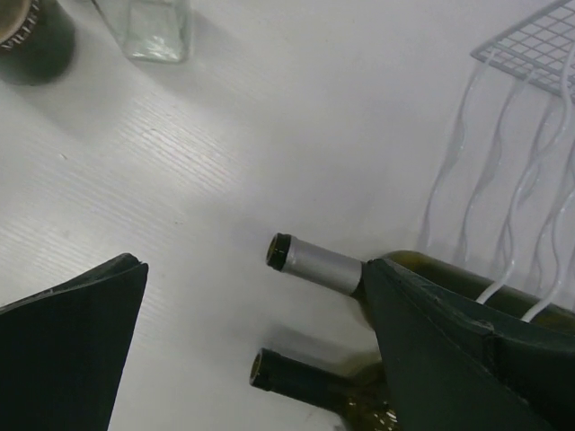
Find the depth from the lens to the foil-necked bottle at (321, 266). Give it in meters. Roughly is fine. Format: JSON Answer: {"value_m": 0.29}
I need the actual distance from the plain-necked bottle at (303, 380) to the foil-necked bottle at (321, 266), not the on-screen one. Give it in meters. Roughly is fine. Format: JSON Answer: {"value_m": 0.09}
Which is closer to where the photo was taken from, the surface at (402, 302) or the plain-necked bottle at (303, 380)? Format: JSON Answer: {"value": "surface at (402, 302)"}
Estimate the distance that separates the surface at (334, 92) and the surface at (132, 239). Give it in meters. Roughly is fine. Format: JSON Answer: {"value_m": 0.21}
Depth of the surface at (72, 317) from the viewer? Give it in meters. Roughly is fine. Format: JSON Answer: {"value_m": 0.09}
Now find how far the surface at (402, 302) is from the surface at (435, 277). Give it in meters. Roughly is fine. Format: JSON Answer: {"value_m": 0.20}
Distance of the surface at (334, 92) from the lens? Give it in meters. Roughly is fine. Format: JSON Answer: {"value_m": 0.34}
